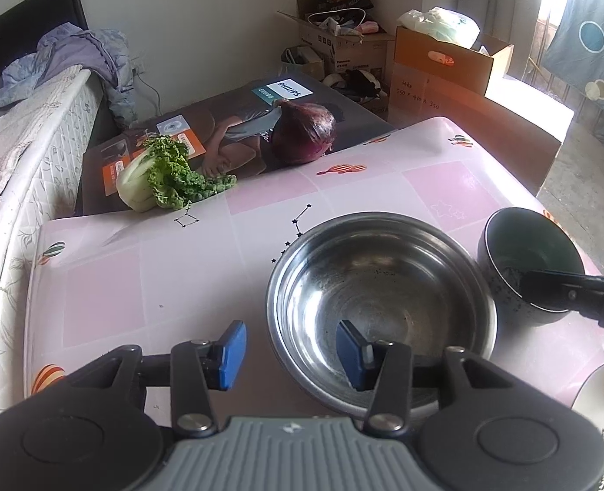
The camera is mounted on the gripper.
Prompt: Find which of the surface at [142, 336] and the surface at [123, 98] lies farther from the camera.
Response: The surface at [123, 98].

Prompt: Which is nearer in depth, the surface at [215, 155] or the surface at [111, 404]?
Response: The surface at [111, 404].

Prompt: What's the depth to the surface at [531, 42] in meters?
Response: 0.852 metres.

